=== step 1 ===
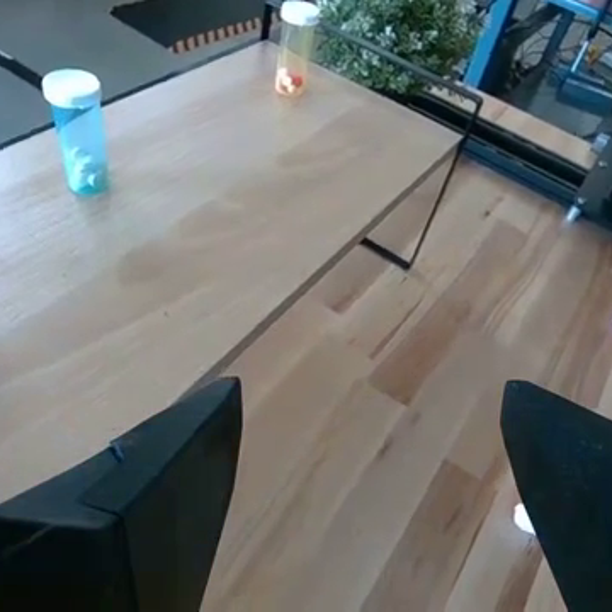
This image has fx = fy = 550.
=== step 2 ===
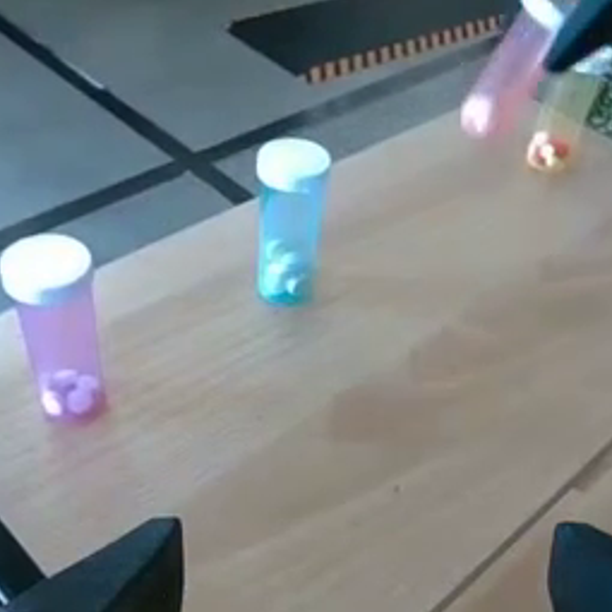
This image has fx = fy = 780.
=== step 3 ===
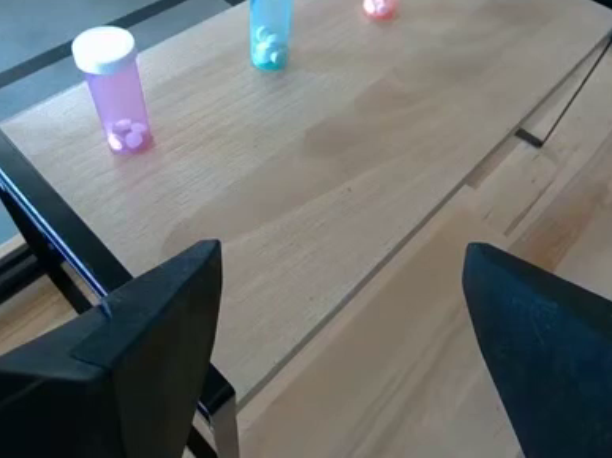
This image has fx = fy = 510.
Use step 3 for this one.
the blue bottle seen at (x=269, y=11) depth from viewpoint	29 cm
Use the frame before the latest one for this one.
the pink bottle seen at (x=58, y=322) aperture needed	2 cm
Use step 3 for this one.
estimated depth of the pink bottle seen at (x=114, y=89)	23 cm
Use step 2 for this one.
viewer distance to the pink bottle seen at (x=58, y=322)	24 cm
